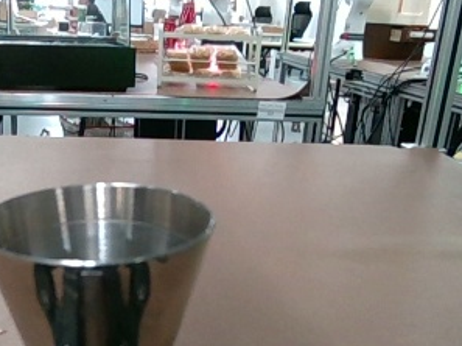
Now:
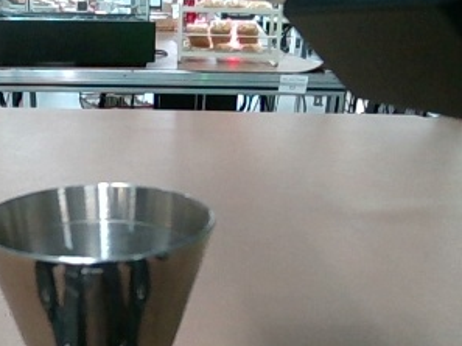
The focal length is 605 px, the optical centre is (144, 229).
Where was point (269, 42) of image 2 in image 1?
[249, 68]
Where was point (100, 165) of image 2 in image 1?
hidden
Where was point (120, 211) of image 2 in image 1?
moved
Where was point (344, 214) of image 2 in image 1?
[319, 251]
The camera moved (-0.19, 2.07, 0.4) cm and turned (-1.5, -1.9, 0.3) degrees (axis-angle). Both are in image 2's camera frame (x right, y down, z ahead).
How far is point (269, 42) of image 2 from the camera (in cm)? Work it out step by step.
In image 1: (249, 68)
Lens distortion: small
Corrected for the turn = (249, 68) rotated by (1.5, 1.9, -0.3) degrees = (270, 49)
Parallax in y = 49 - 42 = 7 px, too small to triangulate
Estimated depth: about 195.4 cm
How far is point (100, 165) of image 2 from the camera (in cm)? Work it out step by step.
In image 1: hidden, so can't triangulate
Estimated depth: about 75.3 cm
